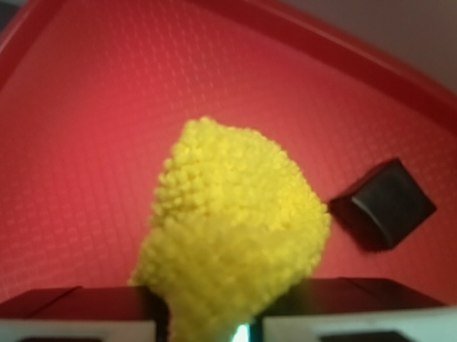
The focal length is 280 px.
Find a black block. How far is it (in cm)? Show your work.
Location: (383, 203)
Endpoints: (349, 233), (416, 181)
Span in pixels = sqrt((416 - 349)**2 + (233 - 181)**2) = 85 px
True span ~ 5.5 cm
Distance = focal length * true span / span in pixels = 280 * 5.5 / 85 = 18.1 cm
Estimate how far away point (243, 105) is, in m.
0.203
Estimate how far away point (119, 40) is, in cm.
20.7
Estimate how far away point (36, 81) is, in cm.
19.9
